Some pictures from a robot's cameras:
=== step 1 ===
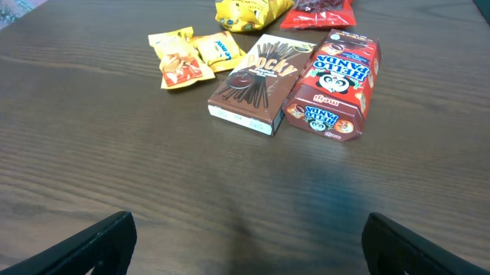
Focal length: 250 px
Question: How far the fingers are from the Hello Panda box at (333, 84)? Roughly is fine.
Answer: 20 cm

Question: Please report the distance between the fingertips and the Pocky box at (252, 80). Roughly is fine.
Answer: 21 cm

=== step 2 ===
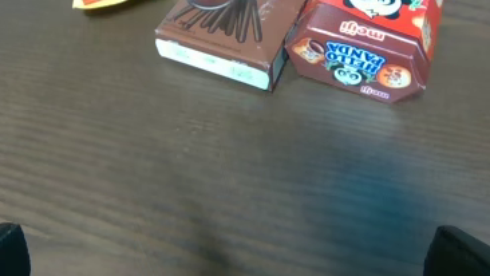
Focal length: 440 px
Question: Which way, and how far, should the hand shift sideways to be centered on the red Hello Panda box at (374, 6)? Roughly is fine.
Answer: Right by 9 cm

